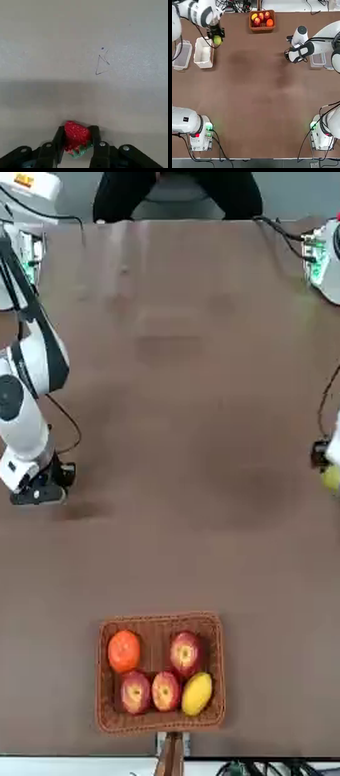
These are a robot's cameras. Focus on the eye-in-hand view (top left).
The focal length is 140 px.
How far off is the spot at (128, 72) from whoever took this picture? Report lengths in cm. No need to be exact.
15 cm

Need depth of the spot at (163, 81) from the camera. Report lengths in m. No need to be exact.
0.15 m

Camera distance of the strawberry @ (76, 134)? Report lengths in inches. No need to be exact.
5 in

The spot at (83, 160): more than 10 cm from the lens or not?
yes

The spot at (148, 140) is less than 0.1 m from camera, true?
no

